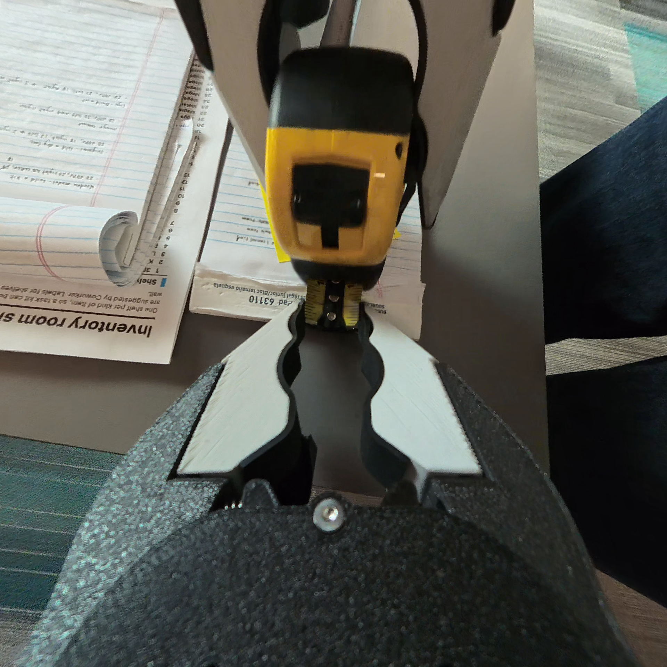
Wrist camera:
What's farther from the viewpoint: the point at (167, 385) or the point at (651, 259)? The point at (651, 259)
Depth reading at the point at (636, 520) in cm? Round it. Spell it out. Twenty-one centimetres
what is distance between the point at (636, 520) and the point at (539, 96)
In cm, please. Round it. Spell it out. One hundred eighty-seven centimetres
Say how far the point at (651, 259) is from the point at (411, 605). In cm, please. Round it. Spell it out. Thirty-three centimetres
